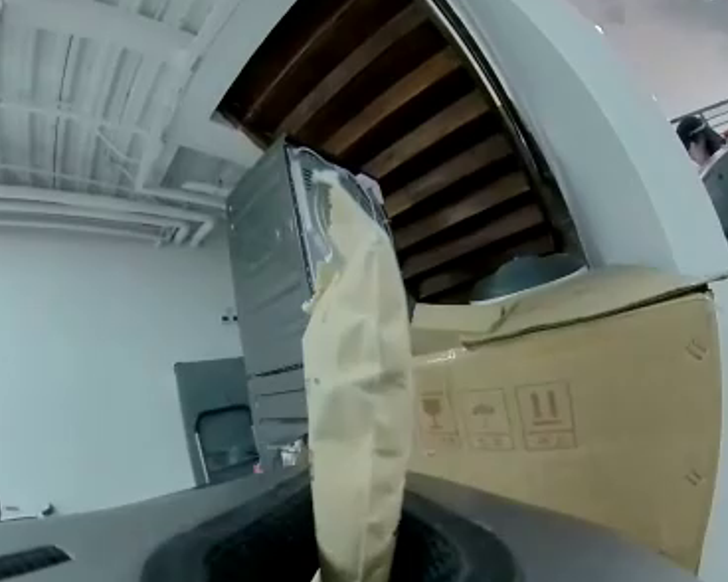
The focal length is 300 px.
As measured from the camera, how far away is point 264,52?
1.492 m

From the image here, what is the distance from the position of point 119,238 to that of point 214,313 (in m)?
1.088

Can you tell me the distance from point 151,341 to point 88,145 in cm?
157.6

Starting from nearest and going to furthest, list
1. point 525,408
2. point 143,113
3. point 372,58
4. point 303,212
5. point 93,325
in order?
point 525,408, point 303,212, point 372,58, point 143,113, point 93,325

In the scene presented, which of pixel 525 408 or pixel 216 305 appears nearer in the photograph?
pixel 525 408

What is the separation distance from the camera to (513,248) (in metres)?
2.163

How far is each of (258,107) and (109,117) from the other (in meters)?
1.015

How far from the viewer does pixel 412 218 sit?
7.196 feet

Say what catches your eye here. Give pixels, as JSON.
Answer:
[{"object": "paper-wrapped toothbrush", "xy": [361, 381]}]

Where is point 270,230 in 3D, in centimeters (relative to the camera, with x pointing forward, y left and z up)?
(106.0, 34.0, 22.4)

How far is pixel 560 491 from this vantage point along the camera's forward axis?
0.240 m

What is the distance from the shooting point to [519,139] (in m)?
1.494

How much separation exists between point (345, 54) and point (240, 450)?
9.203ft

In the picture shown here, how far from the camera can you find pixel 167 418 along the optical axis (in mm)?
1933

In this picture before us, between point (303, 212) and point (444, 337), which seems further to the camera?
point (303, 212)

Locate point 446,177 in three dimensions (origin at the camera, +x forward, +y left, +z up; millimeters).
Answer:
(1815, -513, 709)

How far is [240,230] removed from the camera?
47.43 inches

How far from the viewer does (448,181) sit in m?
1.807
